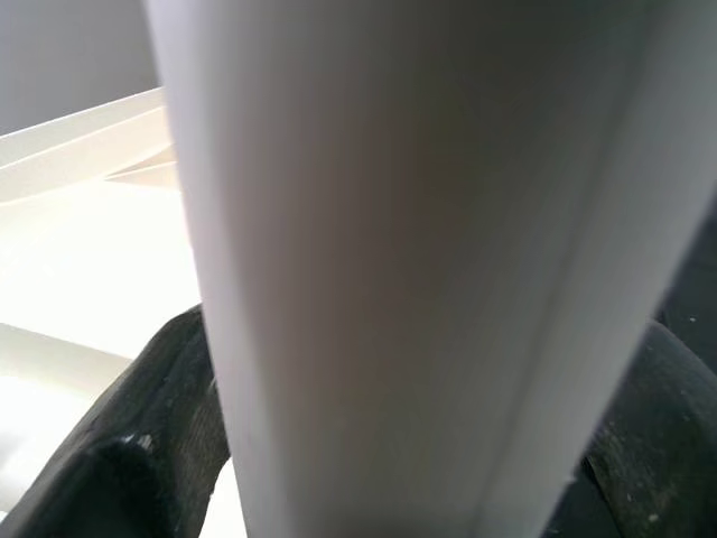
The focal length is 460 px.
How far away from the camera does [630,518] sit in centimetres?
6.4

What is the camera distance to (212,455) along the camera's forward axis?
0.067 m

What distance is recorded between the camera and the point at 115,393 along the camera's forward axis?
6.1 cm

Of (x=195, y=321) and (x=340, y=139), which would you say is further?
(x=195, y=321)

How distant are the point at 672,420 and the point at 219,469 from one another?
64 mm

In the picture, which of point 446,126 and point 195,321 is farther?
point 195,321

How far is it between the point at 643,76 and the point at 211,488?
7.4cm

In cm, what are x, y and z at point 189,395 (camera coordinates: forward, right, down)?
(6.4, -2.4, 1.9)

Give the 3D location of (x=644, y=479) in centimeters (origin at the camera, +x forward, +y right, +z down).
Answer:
(6.3, 4.0, 3.0)

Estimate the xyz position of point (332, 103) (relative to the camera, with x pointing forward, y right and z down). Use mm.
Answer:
(44, -3, -16)

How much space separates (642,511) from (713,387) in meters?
0.020

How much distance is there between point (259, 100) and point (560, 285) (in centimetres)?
3.8

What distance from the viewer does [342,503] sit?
6.3 cm

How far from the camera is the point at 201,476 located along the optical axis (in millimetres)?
65

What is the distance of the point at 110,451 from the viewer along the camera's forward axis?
5.6 centimetres

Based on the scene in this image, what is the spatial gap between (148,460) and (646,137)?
0.067 metres

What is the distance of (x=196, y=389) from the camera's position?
0.065 meters

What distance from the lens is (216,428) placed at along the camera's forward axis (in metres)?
0.068

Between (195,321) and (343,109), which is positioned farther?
(195,321)

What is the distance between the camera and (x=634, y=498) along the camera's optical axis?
64mm
